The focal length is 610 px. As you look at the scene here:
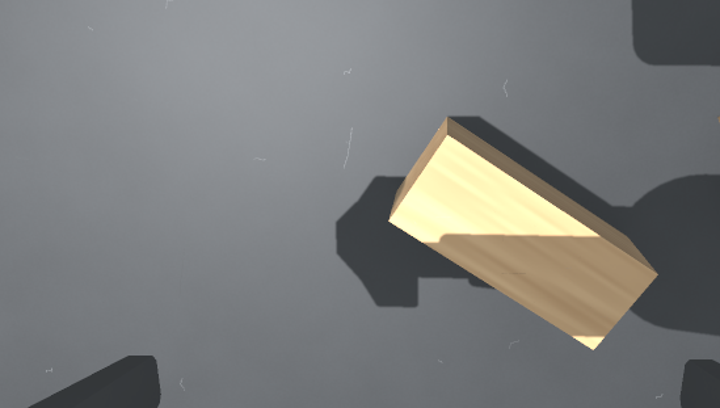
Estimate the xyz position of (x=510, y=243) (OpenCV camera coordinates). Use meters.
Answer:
(0.041, 0.011, 0.161)

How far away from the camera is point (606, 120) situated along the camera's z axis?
0.578 feet

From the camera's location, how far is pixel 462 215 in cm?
16.1

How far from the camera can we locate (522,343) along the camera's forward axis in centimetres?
20.2

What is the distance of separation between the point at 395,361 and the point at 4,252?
0.136 m

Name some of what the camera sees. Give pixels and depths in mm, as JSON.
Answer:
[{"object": "block", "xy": [520, 235], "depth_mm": 160}]

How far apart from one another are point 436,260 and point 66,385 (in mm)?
141

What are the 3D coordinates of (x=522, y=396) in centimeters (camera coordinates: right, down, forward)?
(5.7, 6.8, 20.8)

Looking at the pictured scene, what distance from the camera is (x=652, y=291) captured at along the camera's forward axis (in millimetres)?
190

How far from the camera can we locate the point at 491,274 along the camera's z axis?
165 millimetres

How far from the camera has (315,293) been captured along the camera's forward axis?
0.677 feet

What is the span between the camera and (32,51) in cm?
19.4

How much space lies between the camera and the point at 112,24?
0.618ft

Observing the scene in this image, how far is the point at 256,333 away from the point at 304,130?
0.074m
